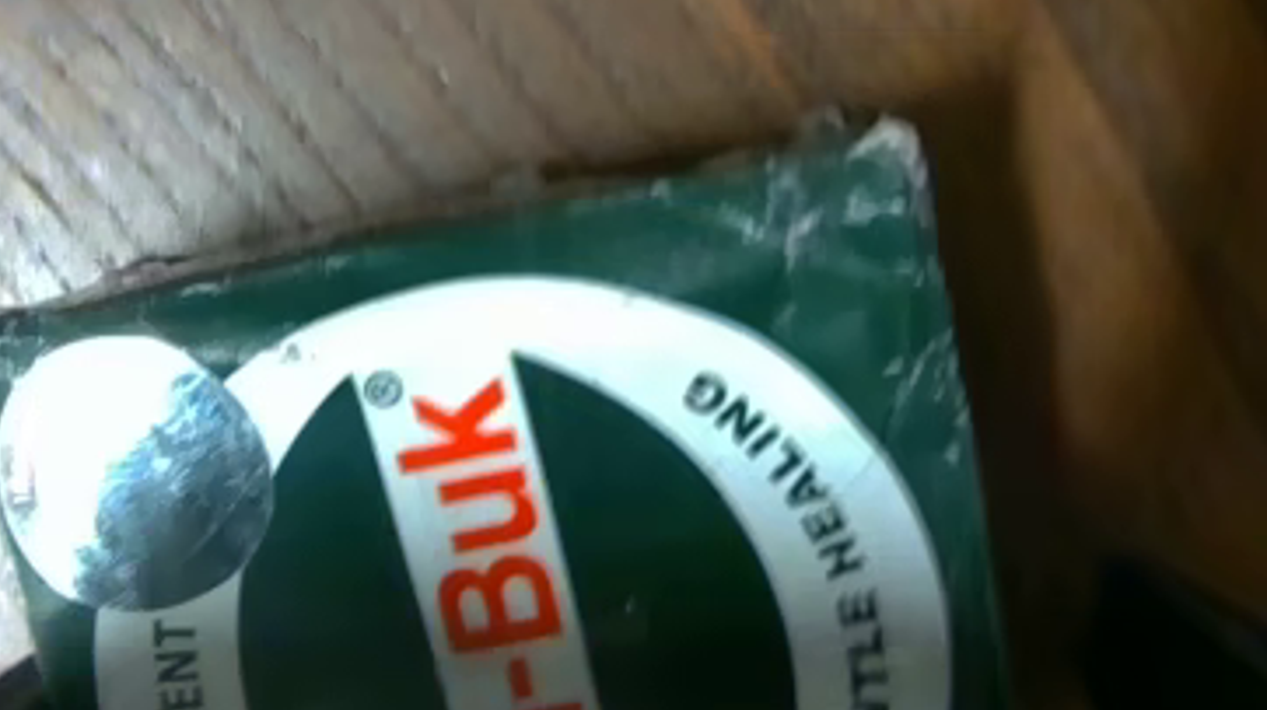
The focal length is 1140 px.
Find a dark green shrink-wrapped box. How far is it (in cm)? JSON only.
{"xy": [488, 498], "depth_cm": 7.0}
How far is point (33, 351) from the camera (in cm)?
6.9
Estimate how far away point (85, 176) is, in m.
0.09
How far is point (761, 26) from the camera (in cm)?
9.1
